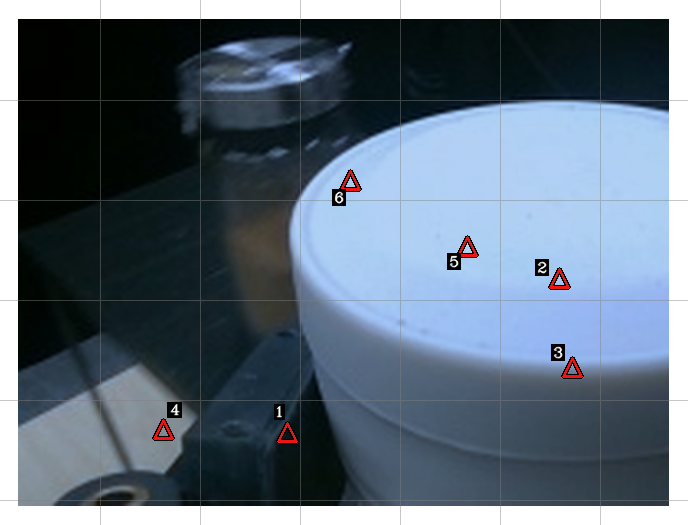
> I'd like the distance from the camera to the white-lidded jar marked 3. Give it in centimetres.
5.4
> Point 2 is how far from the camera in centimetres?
6.2
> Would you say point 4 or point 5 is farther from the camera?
point 4
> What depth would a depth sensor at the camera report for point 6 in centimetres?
8.1
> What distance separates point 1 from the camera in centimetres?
7.5
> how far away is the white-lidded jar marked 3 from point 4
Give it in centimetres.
57.0
